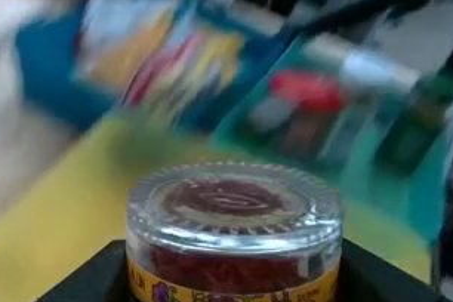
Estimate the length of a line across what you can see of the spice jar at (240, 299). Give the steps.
Physical span ~ 3.6 cm
Endpoints: (131, 299), (332, 299)
Apparent span = 332 - 131 = 201 px
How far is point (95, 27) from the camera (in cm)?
46.0
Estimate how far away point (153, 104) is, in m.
0.408
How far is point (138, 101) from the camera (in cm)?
40.6
